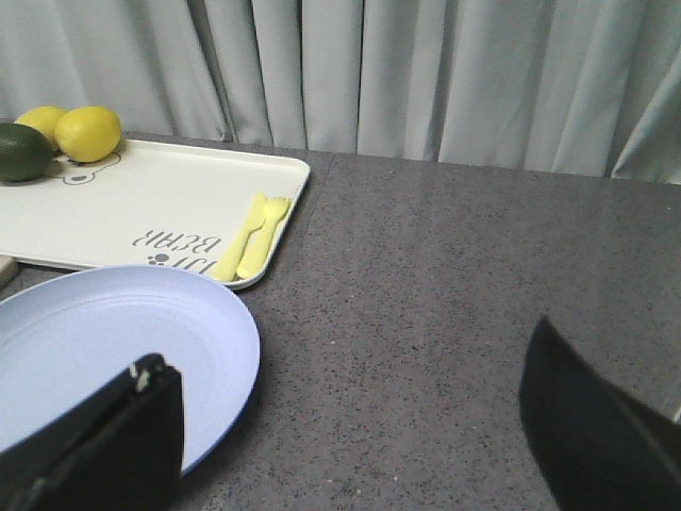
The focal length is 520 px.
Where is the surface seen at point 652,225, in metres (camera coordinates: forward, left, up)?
(0.604, -0.360, 0.021)

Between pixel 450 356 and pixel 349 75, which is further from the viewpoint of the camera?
pixel 349 75

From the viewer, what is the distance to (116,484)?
0.088 meters

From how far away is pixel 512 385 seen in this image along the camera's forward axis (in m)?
0.402

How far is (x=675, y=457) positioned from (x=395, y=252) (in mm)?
471

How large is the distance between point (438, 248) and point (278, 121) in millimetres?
296

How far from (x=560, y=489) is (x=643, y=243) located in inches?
21.88

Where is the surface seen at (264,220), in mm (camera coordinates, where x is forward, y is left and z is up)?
(566, 79, 24)

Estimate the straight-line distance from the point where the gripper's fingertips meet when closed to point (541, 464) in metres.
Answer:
0.041

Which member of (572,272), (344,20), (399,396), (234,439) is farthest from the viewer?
(344,20)

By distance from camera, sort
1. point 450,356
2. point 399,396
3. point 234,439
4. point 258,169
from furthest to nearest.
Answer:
point 258,169, point 450,356, point 399,396, point 234,439

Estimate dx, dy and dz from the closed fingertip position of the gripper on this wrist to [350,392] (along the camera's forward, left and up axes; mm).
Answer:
(275, -7, -79)

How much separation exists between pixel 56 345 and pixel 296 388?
0.629 ft

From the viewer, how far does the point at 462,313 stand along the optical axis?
0.468m

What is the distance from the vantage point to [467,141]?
0.696m

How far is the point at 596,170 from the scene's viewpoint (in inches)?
27.49

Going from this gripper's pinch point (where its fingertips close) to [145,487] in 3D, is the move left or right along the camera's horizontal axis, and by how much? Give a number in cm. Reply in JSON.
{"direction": "left", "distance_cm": 3.9}

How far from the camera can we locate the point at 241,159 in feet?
2.260

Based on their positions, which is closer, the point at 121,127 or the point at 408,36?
the point at 408,36

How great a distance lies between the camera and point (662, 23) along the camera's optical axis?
0.595 metres

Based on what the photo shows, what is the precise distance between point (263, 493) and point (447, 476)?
0.117m

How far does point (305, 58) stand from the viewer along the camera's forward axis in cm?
65.0

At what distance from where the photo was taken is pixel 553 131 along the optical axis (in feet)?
2.226

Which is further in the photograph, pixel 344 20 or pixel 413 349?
pixel 344 20

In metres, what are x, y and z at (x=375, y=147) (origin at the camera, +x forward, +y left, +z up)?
(0.718, -0.052, 0.131)

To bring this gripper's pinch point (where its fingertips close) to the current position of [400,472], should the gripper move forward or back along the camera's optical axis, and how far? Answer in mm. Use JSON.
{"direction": "forward", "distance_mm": 223}

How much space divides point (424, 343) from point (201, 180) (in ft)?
1.169
